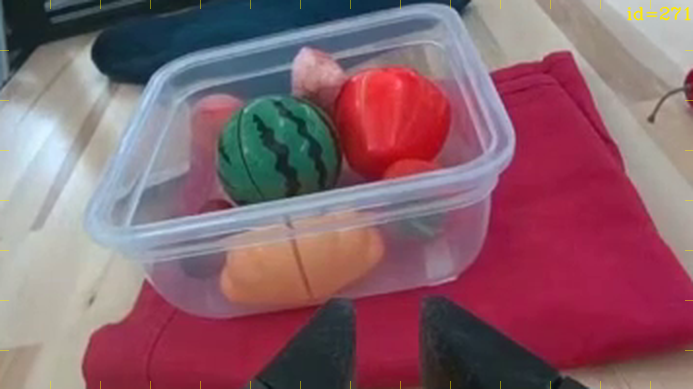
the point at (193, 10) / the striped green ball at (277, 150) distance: 0.333 m
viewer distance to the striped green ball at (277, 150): 0.291 m
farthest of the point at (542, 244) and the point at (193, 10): the point at (193, 10)
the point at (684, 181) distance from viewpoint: 0.299 m
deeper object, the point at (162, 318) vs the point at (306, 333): the point at (162, 318)
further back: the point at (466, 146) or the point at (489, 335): the point at (466, 146)
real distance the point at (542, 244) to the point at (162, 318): 0.167 m
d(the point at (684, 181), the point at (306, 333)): 0.268 m
